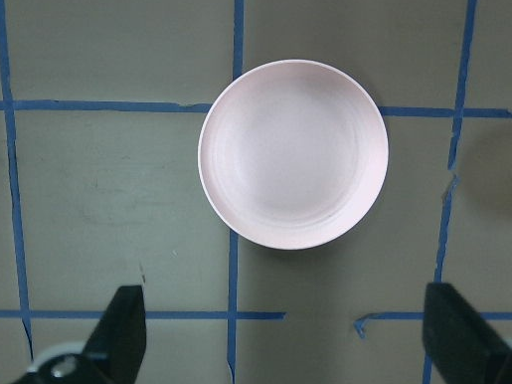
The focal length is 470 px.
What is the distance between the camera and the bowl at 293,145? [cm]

50.2 cm

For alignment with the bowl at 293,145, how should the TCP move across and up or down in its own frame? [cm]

Right: 2.8 cm, then up: 0.8 cm

